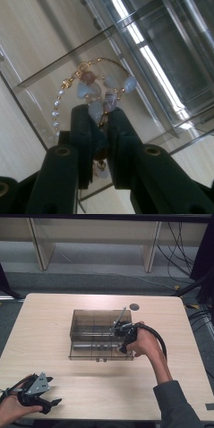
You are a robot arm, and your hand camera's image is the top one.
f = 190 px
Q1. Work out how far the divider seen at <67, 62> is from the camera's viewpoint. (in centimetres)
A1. 18.7

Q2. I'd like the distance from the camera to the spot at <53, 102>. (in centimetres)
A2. 18.8

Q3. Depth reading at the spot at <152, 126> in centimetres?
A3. 20.5

